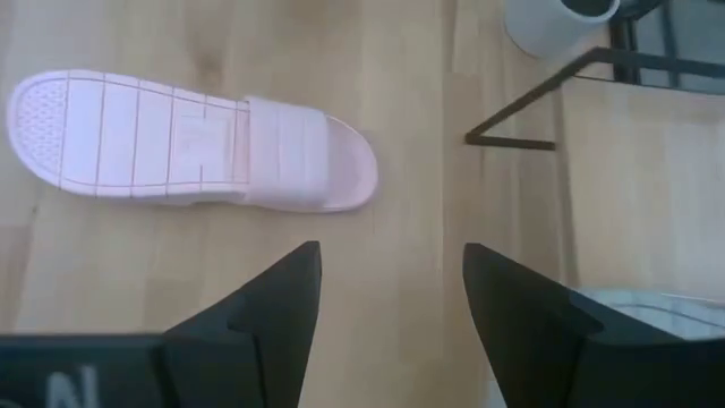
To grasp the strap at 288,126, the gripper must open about 67 mm.
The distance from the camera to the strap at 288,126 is 313 mm.
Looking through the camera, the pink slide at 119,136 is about 276 mm away.
